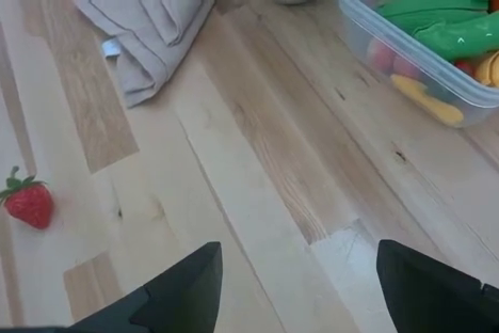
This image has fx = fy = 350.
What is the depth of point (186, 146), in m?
0.30
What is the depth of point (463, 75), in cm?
22.4
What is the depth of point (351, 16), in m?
0.27
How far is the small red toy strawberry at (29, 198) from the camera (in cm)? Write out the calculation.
Actual size ≈ 3.3 cm
Edge pixels: (15, 217), (41, 182)
Size in the image = √((41 - 15)² + (217 - 182)²) = 44 px
Depth = focal length × actual size / size in the image = 350 × 3.3 / 44 = 26.2 cm
